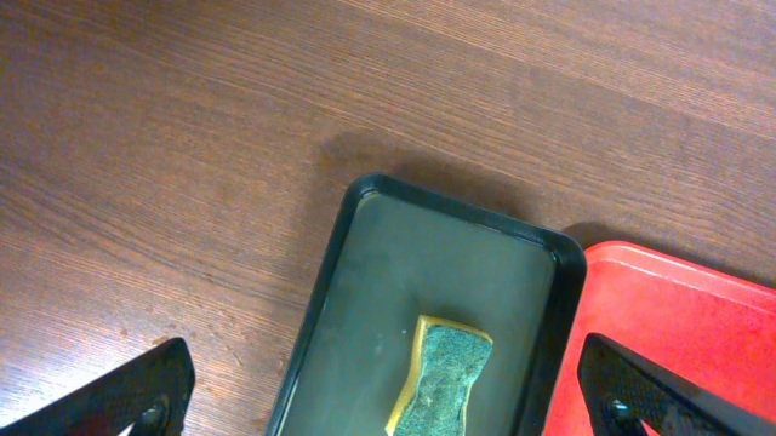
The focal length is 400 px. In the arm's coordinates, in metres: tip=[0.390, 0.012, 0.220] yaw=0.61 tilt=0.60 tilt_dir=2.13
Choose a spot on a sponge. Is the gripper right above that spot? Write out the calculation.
Sponge: at (451, 346)
Going straight down, the gripper lands at: (377, 300)
Error right in the image ~ 0.055 m
Error up in the image ~ -0.033 m
Image right, in the arm's axes = (cos(yaw), sin(yaw)) = (cos(0.61), sin(0.61)) = (0.820, 0.573)
Image up, in the arm's axes = (-sin(yaw), cos(yaw)) = (-0.573, 0.820)
Move = error right * image right + error up * image up = 0.055 * (0.820, 0.573) + (-0.033) * (-0.573, 0.820) = (0.064, 0.004) m
New position = tip + move = (0.390, 0.012) + (0.064, 0.004) = (0.454, 0.016) m
Length of the move = sqrt(0.064**2 + 0.004**2) = 0.064 m
Lined up (within 0.02 m)? 0.064 >= 0.02, so no
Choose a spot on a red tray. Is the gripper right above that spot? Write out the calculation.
Red tray: at (683, 313)
Going straight down, the gripper lands at: (377, 300)
Error right in the image ~ 0.259 m
Error up in the image ~ -0.010 m
Image right, in the arm's axes = (cos(yaw), sin(yaw)) = (cos(0.61), sin(0.61)) = (0.820, 0.573)
Image up, in the arm's axes = (-sin(yaw), cos(yaw)) = (-0.573, 0.820)
Move = error right * image right + error up * image up = 0.259 * (0.820, 0.573) + (-0.010) * (-0.573, 0.820) = (0.218, 0.140) m
New position = tip + move = (0.390, 0.012) + (0.218, 0.140) = (0.608, 0.152) m
Length of the move = sqrt(0.218**2 + 0.140**2) = 0.259 m
Lined up (within 0.02 m)? 0.259 >= 0.02, so no
